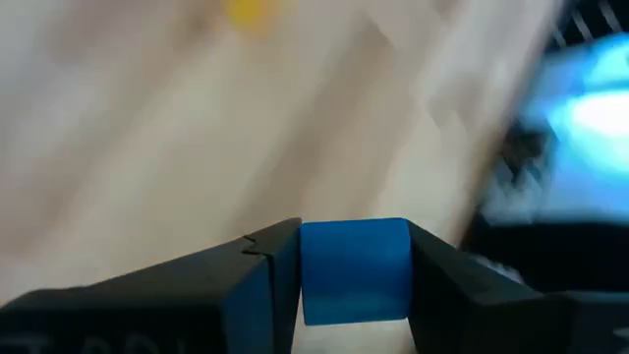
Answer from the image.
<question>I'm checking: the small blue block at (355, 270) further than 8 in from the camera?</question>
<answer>No</answer>
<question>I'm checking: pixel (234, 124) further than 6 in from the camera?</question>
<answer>Yes</answer>
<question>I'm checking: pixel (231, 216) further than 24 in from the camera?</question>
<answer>No</answer>
